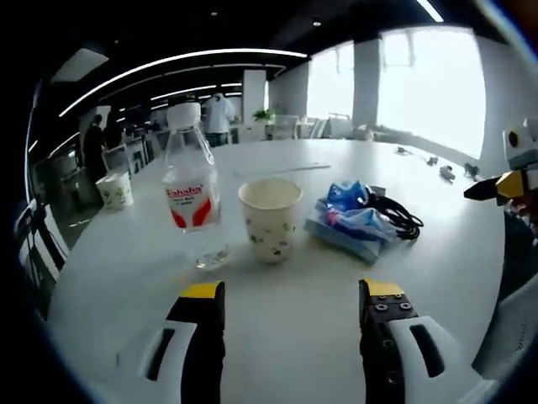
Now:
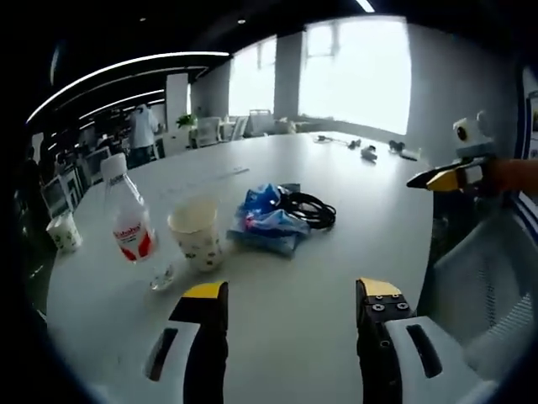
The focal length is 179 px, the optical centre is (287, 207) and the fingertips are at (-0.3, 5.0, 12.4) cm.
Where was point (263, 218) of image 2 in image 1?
[350, 215]
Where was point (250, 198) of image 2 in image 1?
[333, 192]
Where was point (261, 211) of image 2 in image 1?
[345, 208]
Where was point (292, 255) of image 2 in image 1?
[373, 262]
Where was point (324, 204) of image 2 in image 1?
[410, 214]
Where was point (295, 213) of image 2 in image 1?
[382, 217]
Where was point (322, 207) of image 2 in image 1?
[407, 217]
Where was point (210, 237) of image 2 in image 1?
[286, 223]
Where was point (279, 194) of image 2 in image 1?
[367, 193]
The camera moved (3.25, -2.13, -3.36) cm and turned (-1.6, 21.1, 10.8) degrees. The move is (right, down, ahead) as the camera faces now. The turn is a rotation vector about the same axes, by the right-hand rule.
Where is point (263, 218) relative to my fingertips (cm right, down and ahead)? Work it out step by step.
Match in image 1: (350, 215)
Lens distortion: too large to triangulate
Depth ≈ 26.9 cm
Right of the camera = (x − centre x) × depth ÷ focal length = (263 − 287) × 26.9 ÷ 179 = -3.6 cm
Down from the camera = (y − centre y) × depth ÷ focal length = (218 − 207) × 26.9 ÷ 179 = 1.7 cm
From the fingertips = (right, down, depth) − fingertips = (-3.6, 1.7, 26.9) − (-0.3, 5.0, 12.4) = (-3.3, -3.3, 14.5) cm
Is that point where the fingertips would close? no
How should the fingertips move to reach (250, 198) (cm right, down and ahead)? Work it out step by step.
Match in image 1: (333, 192)
Lens distortion: small
With the camera's turn undone = (333, 192) rotated by (1.6, -21.1, -10.8) degrees = (262, 185)
Shift in y = 185 − 198 = -13 px
Pixels from centre = 185 − 207 = -22 px
Depth = (focal length × move down − pixels from centre × move ahead) ÷ shift = (179 × (-2.13) − (-22) × (-3.36)) ÷ (-13) = (-381.27 − 73.92) ÷ (-13) = -455.19 ÷ (-13) = 35.0 cm
Right of the camera ≈ -7.5 cm
Down from the camera ≈ -1.9 cm
From the fingertips = (right, down, depth) − fingertips = (-7.5, -1.9, 35.0) − (-0.3, 5.0, 12.4) = (-7.2, -6.9, 22.6) cm
Is that point where the fingertips would close? no
